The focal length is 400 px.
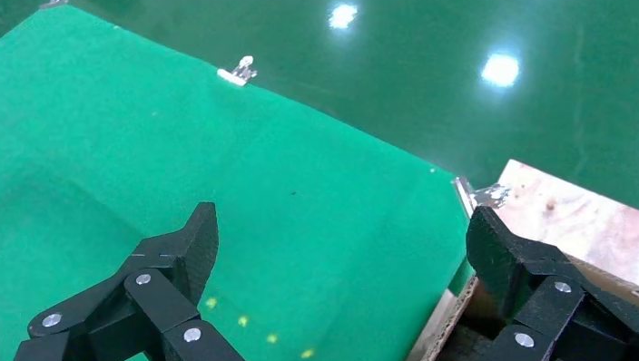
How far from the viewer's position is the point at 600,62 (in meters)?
0.607

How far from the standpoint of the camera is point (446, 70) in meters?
0.671

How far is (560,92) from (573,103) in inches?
1.06

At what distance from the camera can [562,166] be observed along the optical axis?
55.5 centimetres

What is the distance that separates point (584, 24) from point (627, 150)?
23.5cm

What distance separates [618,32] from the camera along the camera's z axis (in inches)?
24.45

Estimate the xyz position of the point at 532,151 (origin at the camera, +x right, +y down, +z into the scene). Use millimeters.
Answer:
(310, -41, 574)

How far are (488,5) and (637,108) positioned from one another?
296 mm

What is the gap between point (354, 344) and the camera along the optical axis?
1.625ft

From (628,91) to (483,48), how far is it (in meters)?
0.220

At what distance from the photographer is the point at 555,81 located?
0.614 meters

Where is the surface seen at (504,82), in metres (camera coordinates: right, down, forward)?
(0.295, -0.156, 0.635)

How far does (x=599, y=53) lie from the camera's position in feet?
2.017

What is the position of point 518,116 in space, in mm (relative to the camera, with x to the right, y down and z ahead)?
(304, -97, 603)

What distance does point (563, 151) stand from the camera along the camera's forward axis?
56.3cm

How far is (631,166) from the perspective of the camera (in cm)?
53.2

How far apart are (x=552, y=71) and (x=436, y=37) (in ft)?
0.647

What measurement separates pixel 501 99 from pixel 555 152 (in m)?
0.117
